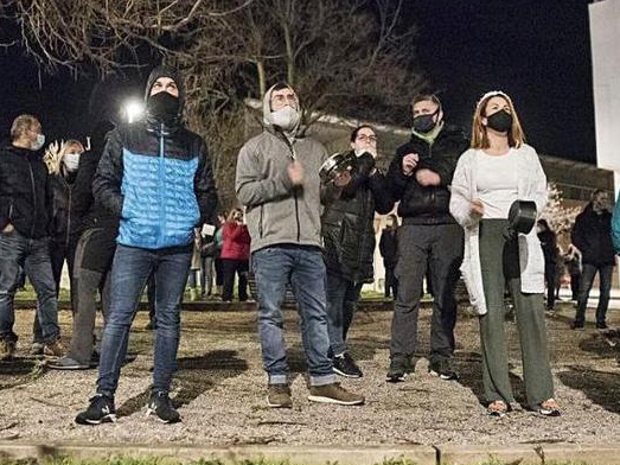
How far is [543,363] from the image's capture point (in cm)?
496

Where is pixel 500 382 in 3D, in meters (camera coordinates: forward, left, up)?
(4.94, -1.18, -0.93)

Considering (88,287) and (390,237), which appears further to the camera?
(390,237)

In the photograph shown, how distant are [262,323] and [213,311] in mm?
9490

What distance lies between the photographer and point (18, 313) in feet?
40.6

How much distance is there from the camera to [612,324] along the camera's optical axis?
13058 millimetres

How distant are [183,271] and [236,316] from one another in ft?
28.9

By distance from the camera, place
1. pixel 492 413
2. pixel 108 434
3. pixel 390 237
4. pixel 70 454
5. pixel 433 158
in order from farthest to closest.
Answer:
pixel 390 237 → pixel 433 158 → pixel 492 413 → pixel 108 434 → pixel 70 454

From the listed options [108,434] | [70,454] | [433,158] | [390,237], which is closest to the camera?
[70,454]

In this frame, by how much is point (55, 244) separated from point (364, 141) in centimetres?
341

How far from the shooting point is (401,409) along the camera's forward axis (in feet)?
16.2

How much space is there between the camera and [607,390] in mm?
5950

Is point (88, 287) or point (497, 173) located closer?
point (497, 173)

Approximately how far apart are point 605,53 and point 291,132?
4548 cm

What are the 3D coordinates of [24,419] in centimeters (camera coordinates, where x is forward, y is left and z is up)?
(428, 160, -105)

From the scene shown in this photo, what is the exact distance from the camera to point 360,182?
6270mm

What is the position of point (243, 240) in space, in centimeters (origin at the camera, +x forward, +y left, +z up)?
(1551, 133, -15)

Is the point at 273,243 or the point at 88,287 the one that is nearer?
the point at 273,243

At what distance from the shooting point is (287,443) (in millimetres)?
3890

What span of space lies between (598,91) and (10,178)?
4476cm

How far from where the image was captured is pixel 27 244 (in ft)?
22.3

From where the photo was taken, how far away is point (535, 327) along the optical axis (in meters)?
4.97

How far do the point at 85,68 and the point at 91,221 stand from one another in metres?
1.99
